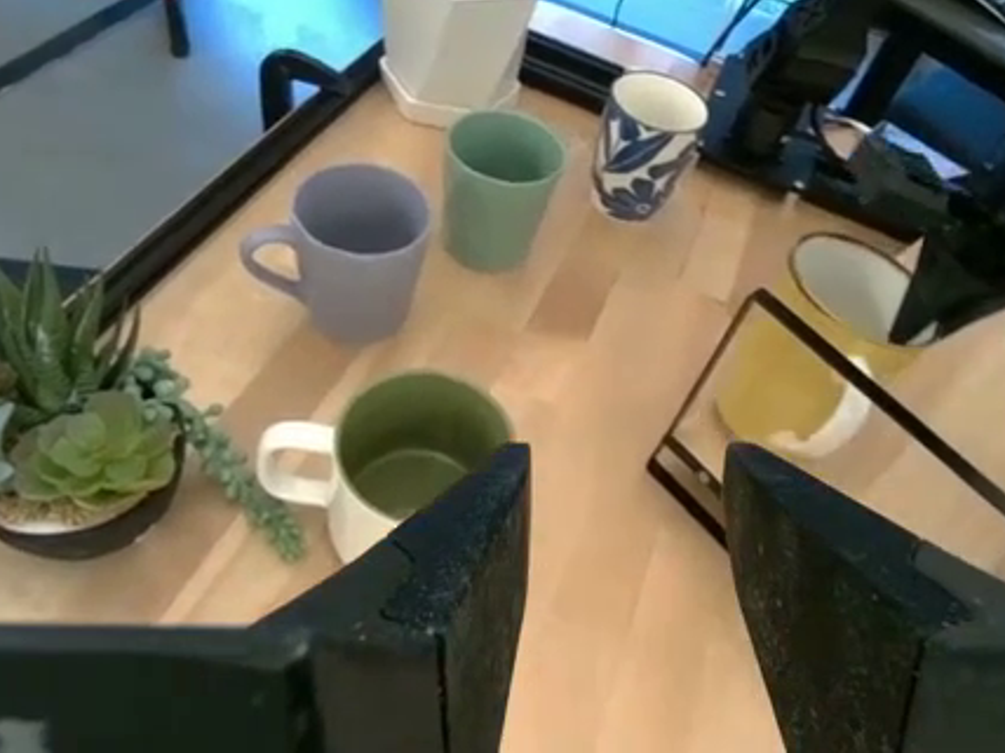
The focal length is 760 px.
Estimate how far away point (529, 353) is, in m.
0.565
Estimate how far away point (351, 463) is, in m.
0.427
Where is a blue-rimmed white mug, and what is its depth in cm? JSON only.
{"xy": [653, 118], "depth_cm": 63.4}
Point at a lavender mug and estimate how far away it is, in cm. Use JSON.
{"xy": [355, 228], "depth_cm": 52.0}
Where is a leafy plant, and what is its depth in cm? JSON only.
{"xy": [95, 458], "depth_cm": 35.9}
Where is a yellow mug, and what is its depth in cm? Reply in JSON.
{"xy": [790, 409], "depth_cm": 42.7}
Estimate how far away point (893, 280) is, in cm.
45.4
